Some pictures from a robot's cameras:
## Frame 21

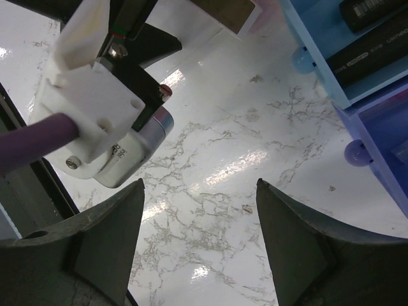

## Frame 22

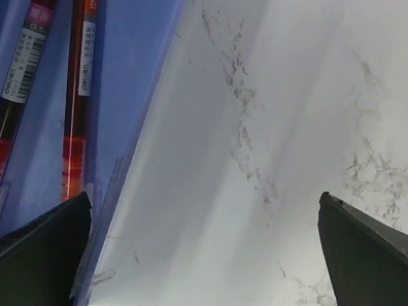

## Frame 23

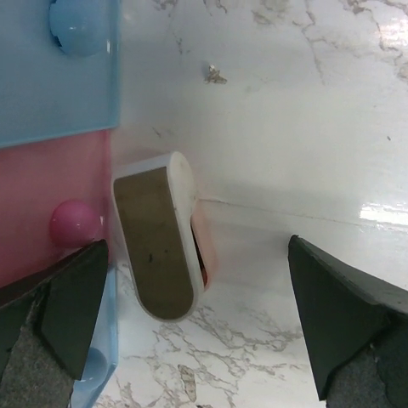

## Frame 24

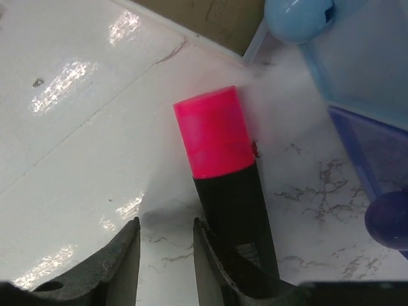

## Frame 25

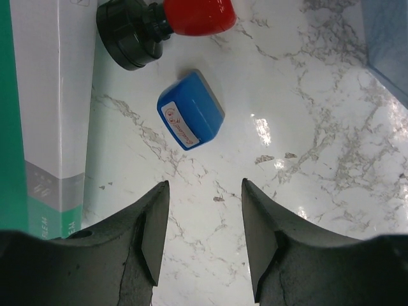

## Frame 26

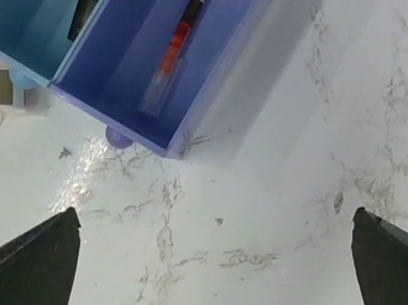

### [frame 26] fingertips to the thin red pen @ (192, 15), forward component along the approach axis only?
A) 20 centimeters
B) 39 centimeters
A

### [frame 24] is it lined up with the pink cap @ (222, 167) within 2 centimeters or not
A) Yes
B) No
B

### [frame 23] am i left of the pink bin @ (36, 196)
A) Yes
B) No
B

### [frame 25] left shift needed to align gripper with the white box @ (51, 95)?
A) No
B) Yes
B

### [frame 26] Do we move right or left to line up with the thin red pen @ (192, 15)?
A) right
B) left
B

